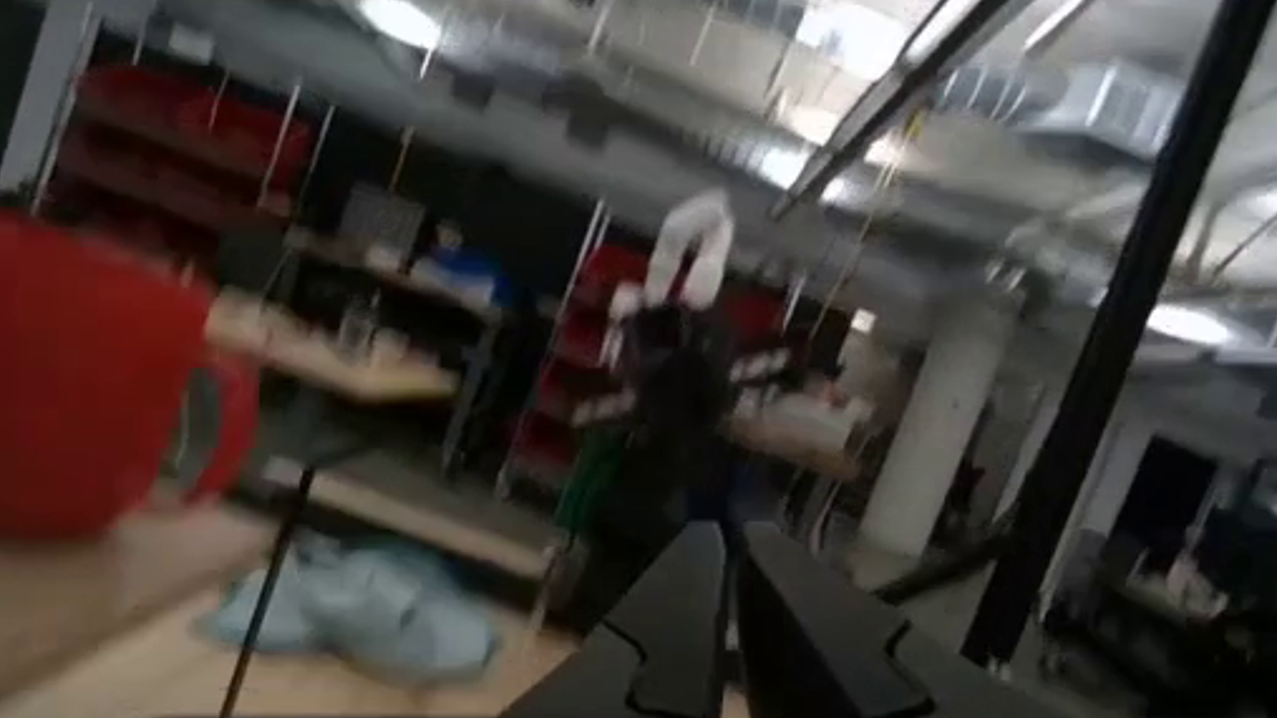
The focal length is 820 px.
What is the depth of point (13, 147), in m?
4.144
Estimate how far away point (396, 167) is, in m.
4.466
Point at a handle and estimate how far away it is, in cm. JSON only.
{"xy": [235, 376], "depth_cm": 26.8}
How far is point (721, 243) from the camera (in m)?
2.627
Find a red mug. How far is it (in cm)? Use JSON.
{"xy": [39, 356], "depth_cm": 24.0}
